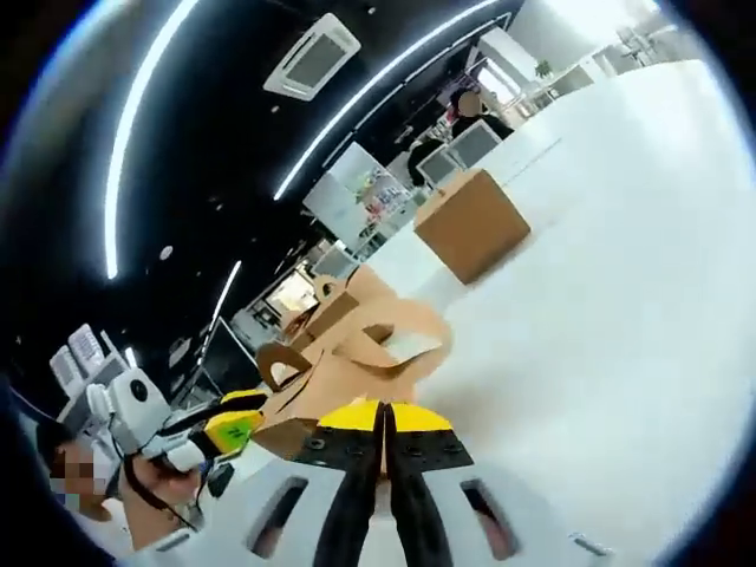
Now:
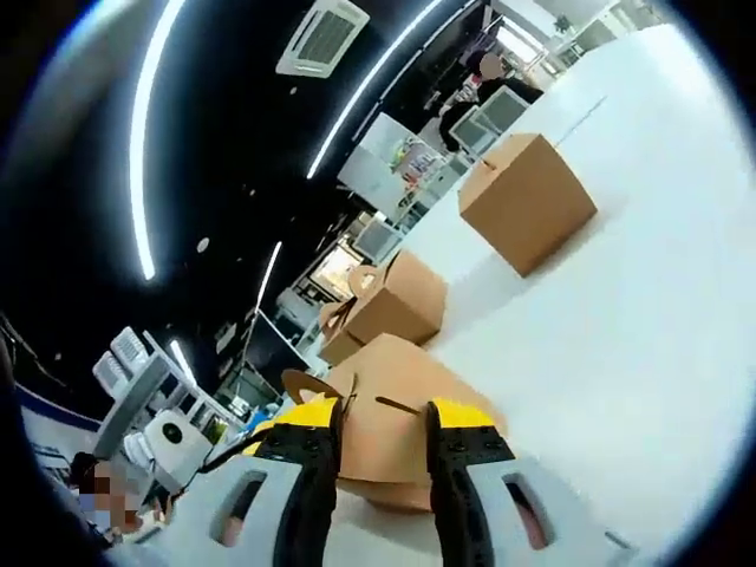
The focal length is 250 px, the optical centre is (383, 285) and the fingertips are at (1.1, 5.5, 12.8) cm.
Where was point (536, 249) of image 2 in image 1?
[477, 261]
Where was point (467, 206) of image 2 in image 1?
[419, 223]
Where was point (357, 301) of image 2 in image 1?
[319, 306]
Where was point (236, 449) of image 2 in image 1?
[202, 416]
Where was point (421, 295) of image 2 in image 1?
[375, 302]
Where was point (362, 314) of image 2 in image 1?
[323, 316]
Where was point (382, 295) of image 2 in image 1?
[342, 298]
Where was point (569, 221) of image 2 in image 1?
[506, 239]
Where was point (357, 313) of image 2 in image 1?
[319, 315]
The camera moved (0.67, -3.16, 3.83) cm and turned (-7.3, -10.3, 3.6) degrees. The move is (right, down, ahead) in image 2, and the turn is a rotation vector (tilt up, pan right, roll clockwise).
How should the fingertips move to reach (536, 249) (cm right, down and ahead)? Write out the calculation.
Match in image 1: (477, 261)
Lens distortion: too large to triangulate
Depth ≈ 18.2 cm
Right of the camera ≈ 13.0 cm
Down from the camera ≈ -3.1 cm
Offset = (right, down, depth) - fingertips = (13.0, -3.1, 18.2) - (1.1, 5.5, 12.8) = (11.9, -8.6, 5.4) cm
Would the fingertips close on that exact spot? no
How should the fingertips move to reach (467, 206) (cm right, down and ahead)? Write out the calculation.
Match in image 1: (419, 223)
Lens distortion: too large to triangulate
Depth ≈ 18.1 cm
Right of the camera ≈ 6.5 cm
Down from the camera ≈ -6.3 cm
Offset = (right, down, depth) - fingertips = (6.5, -6.3, 18.1) - (1.1, 5.5, 12.8) = (5.4, -11.8, 5.3) cm
Would the fingertips close on that exact spot? no
